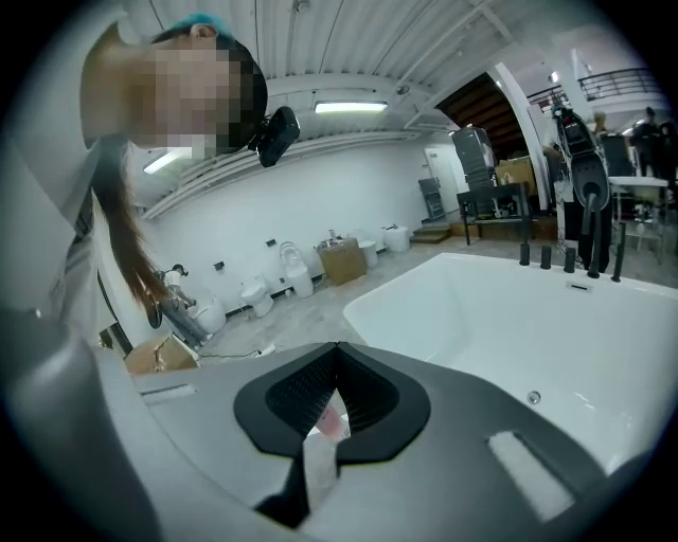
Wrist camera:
What's the distance from my viewpoint to the spot at (x=305, y=227)?
a) 9.8 feet
b) 6.1 feet
c) 3.7 feet

a

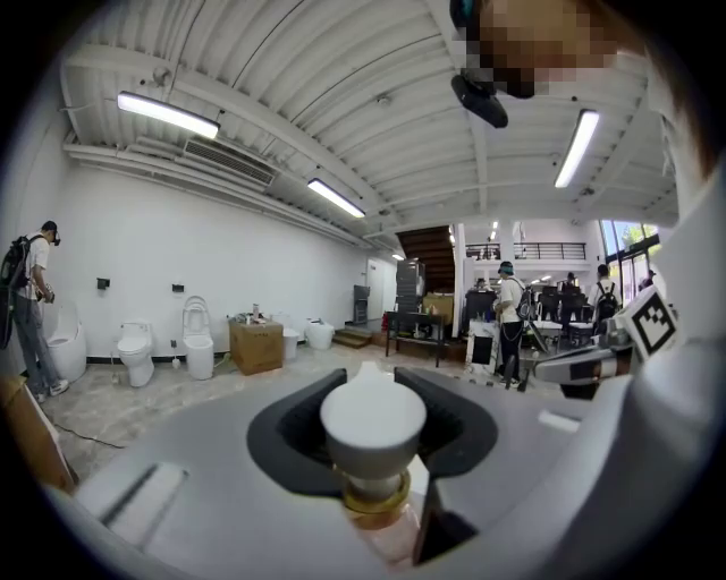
What's the distance from my viewpoint to the spot at (x=268, y=368)?
a) 1.3 feet
b) 3.9 feet
c) 6.6 feet
d) 2.3 feet

c

